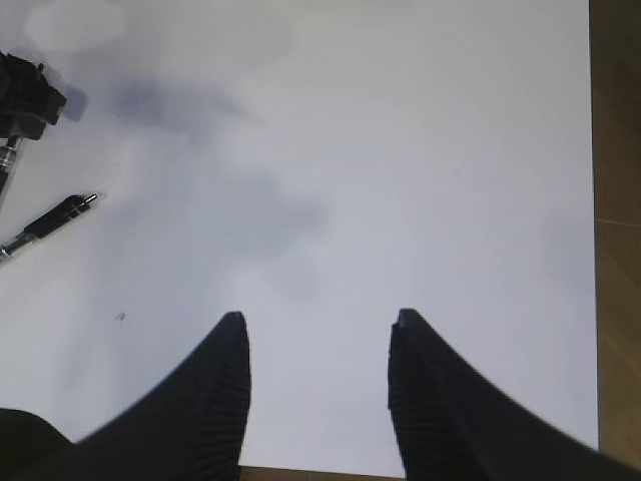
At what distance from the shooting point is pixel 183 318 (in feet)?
1.257

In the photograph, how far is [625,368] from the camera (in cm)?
111.2

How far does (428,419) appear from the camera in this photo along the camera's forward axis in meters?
0.088

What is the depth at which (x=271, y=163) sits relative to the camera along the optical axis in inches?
16.40

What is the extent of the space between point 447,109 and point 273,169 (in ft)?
0.550

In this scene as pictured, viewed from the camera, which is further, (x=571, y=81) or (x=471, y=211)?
(x=571, y=81)

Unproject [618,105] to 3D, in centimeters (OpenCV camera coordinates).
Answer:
(74.7, -29.4, 125.2)

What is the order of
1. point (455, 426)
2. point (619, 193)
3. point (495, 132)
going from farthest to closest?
point (619, 193) > point (495, 132) > point (455, 426)

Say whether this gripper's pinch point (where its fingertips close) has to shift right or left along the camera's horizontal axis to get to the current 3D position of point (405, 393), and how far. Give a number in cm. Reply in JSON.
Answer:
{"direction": "right", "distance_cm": 1.8}

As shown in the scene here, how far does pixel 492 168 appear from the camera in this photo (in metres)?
0.441

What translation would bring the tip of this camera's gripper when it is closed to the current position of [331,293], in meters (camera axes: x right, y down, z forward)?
(0.008, 0.033, 0.280)

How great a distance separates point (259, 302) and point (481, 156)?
233mm

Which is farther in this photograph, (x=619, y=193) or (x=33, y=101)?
(x=619, y=193)

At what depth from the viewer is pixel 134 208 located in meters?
0.395

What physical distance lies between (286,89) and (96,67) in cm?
15.9

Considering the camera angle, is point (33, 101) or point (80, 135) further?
point (80, 135)

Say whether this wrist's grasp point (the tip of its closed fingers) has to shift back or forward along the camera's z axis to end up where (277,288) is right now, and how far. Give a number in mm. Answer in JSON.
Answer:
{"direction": "forward", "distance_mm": 275}

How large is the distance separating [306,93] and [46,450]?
1.115 ft

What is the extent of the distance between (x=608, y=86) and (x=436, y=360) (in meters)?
1.412

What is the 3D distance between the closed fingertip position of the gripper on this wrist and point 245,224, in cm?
29.0

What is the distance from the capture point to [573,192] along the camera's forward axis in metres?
0.446

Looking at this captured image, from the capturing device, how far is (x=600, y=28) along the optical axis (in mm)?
1295

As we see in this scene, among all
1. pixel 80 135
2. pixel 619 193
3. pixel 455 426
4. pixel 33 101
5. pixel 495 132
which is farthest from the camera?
pixel 619 193

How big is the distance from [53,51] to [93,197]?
0.437ft

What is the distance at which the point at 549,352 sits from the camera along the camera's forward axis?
1.359ft

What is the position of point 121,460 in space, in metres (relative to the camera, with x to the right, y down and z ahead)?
(-0.025, 0.030, 0.062)

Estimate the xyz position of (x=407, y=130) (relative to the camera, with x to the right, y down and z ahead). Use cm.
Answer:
(7.5, -8.1, 43.8)
